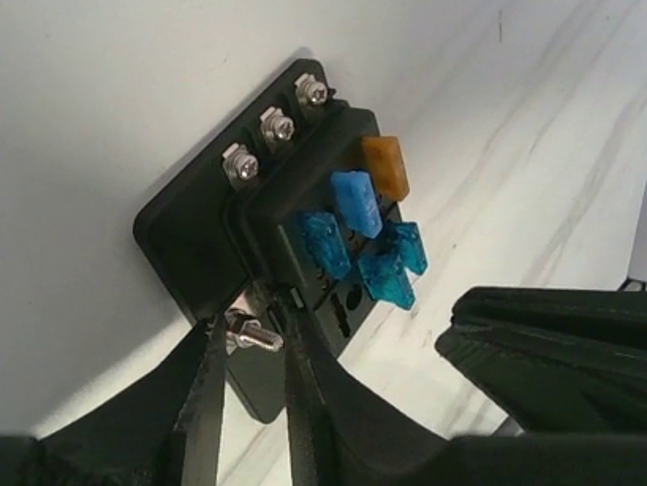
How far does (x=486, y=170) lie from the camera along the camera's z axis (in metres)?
0.283

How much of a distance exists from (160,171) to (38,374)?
0.051 m

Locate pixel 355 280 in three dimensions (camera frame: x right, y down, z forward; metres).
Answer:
(0.008, 0.011, 0.175)

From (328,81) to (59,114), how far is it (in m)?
0.085

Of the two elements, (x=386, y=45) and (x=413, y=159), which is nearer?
(x=386, y=45)

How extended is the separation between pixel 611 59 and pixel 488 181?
16.4cm

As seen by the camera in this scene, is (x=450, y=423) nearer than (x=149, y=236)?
No

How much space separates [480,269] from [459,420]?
0.286ft

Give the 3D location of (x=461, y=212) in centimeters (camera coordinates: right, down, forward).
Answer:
(5.8, -1.3, 27.3)

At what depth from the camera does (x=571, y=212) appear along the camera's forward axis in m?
0.405

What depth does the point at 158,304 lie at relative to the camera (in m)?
0.146

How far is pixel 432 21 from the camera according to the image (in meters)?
0.215

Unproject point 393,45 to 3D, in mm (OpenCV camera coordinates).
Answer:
(22, -62, 199)

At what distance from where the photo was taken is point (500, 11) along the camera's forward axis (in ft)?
0.835

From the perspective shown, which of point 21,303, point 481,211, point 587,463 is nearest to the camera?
point 587,463

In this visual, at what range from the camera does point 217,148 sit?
0.143 metres

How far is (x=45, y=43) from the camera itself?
108 mm

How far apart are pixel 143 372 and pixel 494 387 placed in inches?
3.55

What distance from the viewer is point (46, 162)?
0.374 ft

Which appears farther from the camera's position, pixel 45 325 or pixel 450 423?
pixel 450 423

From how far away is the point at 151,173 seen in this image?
13.4 cm

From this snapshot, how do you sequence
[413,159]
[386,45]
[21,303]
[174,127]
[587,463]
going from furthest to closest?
[413,159], [386,45], [174,127], [21,303], [587,463]

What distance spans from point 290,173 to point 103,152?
0.045m
